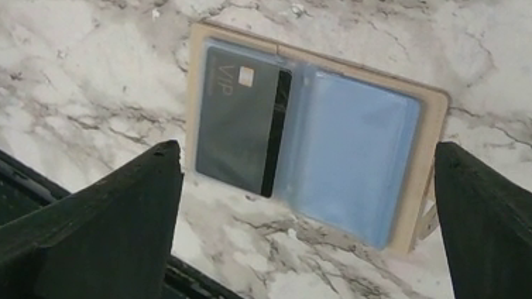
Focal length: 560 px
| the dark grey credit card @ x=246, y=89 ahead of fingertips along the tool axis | 12 cm |
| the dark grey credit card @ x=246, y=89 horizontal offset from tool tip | 4 cm left |
